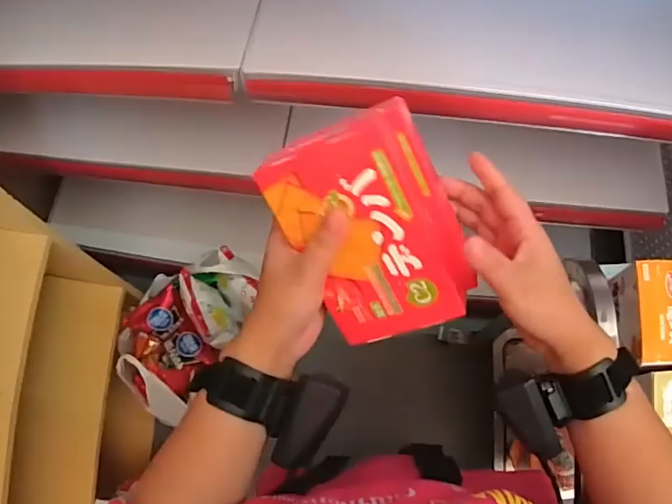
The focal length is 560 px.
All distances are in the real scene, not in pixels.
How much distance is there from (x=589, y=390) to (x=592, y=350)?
0.029 meters

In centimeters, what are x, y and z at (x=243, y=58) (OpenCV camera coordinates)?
(-11.5, -23.3, 64.1)

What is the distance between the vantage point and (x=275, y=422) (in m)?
0.375

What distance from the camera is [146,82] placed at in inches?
26.16

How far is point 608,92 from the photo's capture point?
1.954 feet

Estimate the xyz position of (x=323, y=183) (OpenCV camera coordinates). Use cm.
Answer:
(-0.8, -4.2, 34.0)

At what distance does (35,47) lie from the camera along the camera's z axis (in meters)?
0.697

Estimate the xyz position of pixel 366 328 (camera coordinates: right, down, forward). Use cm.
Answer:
(2.1, 5.5, 39.3)

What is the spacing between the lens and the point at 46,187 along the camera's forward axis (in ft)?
4.256

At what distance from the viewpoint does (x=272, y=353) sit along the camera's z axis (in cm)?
37.4

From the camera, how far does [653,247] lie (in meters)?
1.129

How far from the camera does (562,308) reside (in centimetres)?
33.7

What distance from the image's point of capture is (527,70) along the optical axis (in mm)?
616
